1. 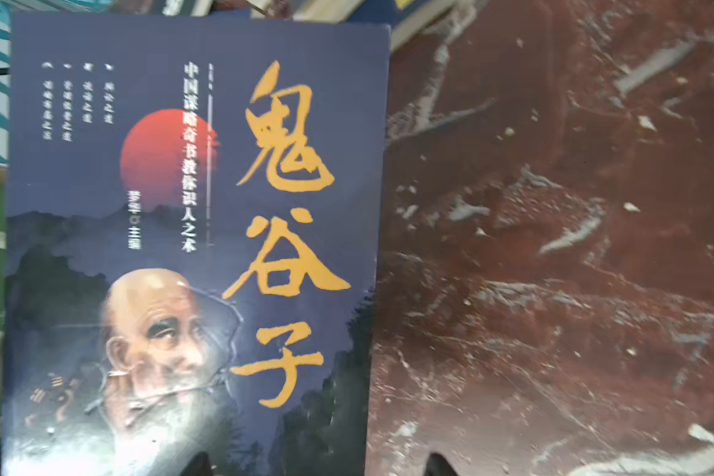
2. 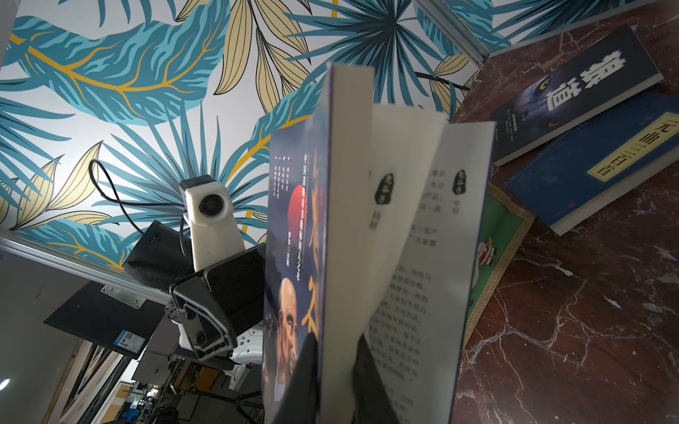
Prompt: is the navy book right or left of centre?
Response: right

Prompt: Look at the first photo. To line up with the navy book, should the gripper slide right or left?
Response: left

